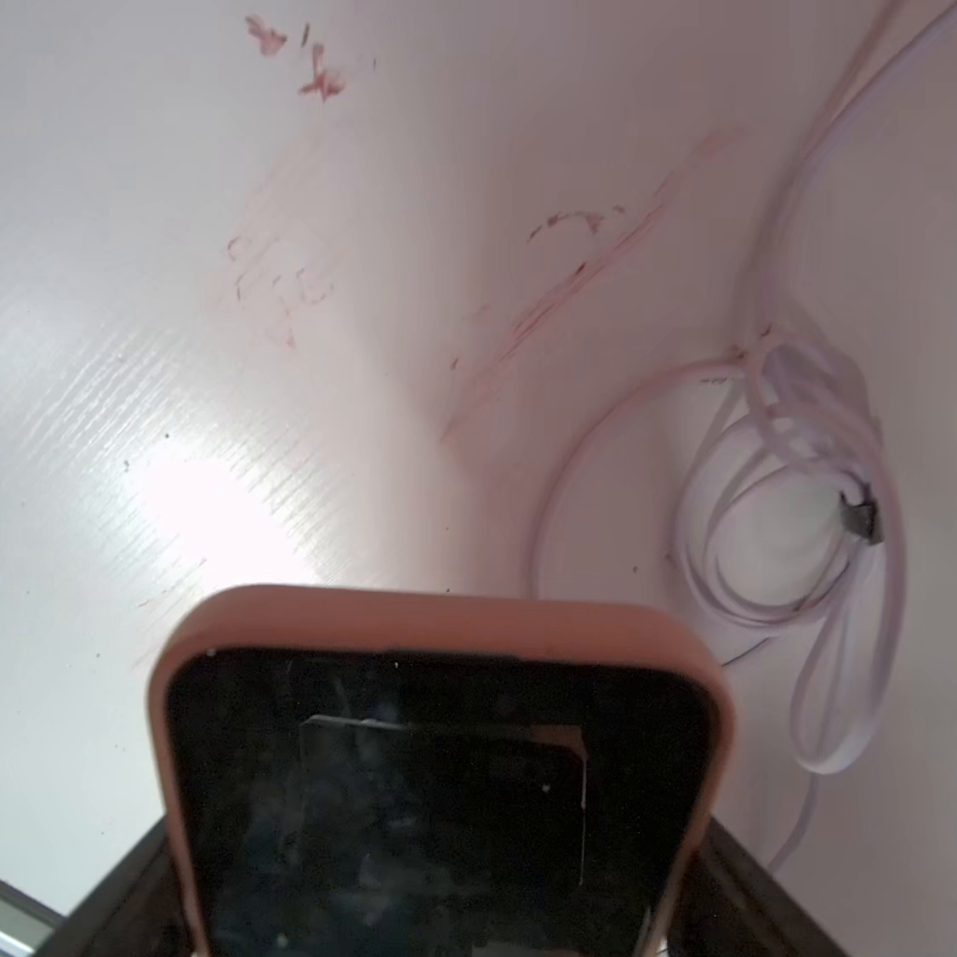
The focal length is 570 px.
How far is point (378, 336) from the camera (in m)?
0.167
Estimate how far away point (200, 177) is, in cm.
14.9
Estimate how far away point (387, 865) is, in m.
0.092
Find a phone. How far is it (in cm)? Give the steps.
Position in the image: (370, 731)
Opposite edges: (165, 803), (709, 803)
Span in pixels = 709 - 165 = 544 px
Real span ≈ 8.0 cm
Depth = focal length · real span / span in pixels = 570 · 8.0 / 544 = 8.4 cm
